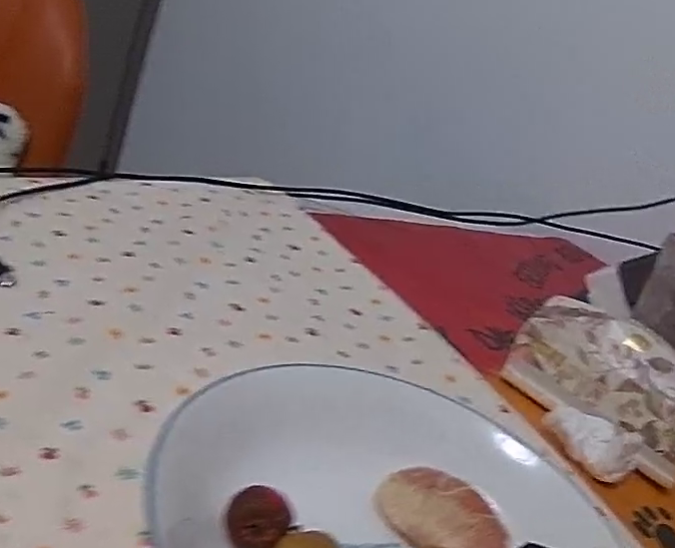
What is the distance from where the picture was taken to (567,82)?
966mm

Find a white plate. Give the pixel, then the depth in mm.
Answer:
[340,381], 334 mm

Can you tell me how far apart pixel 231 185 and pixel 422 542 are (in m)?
0.393

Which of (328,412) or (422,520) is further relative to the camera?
(328,412)

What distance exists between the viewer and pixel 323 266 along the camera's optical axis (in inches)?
21.21

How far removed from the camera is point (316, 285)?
1.656 ft

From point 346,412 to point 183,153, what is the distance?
1.422 m

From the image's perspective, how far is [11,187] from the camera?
48.6 cm

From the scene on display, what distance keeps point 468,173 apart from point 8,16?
668 mm

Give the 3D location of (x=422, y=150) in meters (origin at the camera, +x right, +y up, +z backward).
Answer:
(0.136, 0.196, -1.158)

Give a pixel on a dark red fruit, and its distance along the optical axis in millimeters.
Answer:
(257, 521), 249 millimeters

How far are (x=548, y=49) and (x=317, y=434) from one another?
2.729ft

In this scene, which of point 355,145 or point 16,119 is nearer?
point 16,119

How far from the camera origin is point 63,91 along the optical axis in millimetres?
750

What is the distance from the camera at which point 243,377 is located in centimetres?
30.2

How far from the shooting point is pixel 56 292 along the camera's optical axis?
38.3 centimetres

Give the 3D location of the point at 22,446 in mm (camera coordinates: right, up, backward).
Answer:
(-125, -66, -270)

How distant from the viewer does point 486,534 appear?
290mm

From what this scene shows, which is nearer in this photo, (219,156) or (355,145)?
(355,145)
